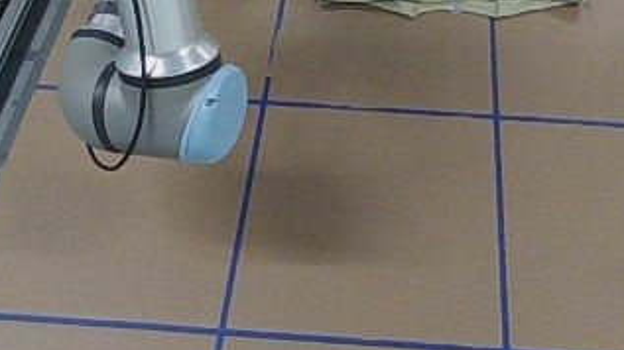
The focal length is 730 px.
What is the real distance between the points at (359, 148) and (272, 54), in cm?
25.7
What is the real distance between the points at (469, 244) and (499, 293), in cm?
8.4
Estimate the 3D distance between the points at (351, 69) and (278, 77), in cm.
13.0
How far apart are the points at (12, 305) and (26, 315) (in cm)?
2.7
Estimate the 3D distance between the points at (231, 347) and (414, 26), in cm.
66.3
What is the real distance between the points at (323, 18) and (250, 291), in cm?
54.5
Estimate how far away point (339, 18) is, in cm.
136.0
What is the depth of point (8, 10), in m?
2.356
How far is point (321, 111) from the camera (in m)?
1.241
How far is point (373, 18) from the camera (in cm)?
135.9
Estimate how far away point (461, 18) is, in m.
1.363
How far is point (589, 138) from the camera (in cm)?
121.6
